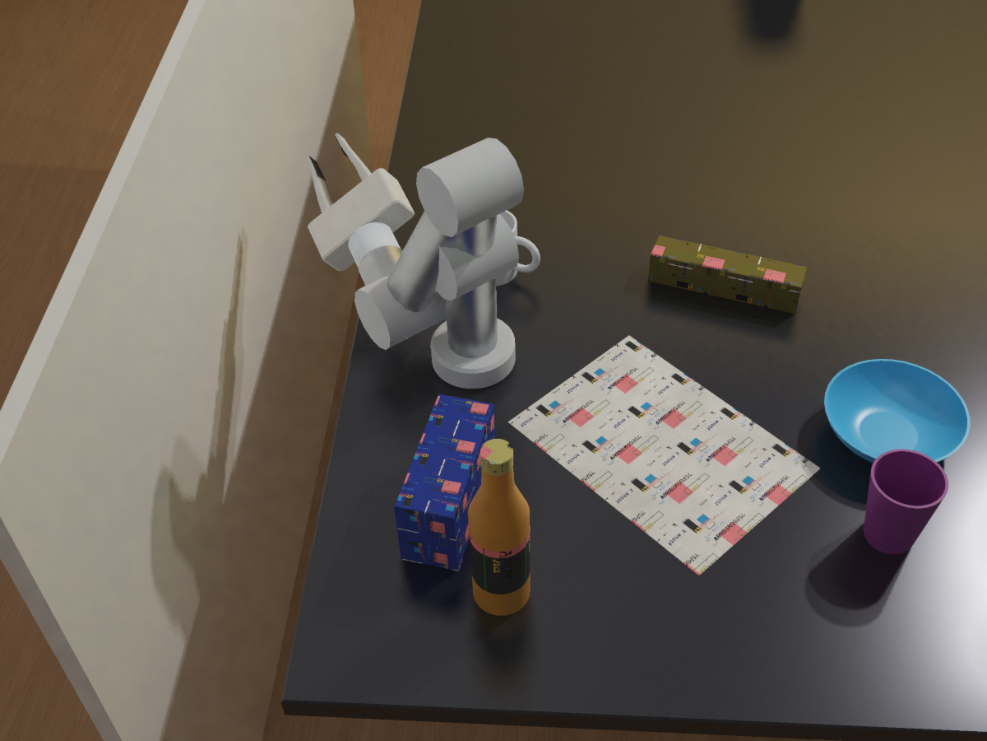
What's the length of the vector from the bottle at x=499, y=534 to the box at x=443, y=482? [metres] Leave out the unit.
0.12

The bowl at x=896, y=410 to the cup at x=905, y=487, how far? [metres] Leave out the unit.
0.16

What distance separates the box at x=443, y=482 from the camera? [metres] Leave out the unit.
1.24

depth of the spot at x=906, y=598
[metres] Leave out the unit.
1.24

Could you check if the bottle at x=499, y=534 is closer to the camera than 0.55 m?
No

